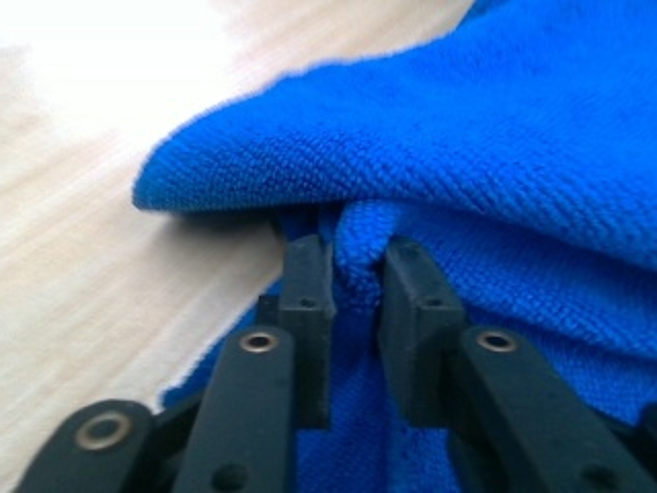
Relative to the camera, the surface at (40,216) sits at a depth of 5.5 in.
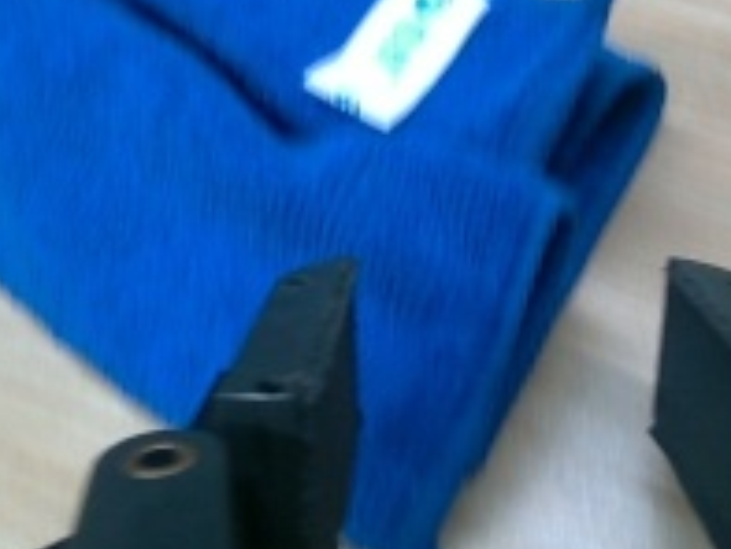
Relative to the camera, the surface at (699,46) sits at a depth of 6.0 in.
